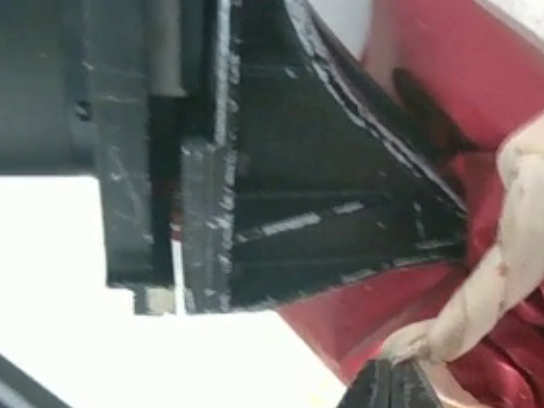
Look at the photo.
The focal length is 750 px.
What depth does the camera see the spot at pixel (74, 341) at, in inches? 14.1 in or so.
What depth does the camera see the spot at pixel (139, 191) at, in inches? 6.2 in or so.
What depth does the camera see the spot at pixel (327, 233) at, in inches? 7.2 in or so.
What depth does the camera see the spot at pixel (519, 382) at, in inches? 6.6 in or so.
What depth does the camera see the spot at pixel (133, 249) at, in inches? 6.4 in or so.
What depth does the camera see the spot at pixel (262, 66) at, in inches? 6.2 in or so.
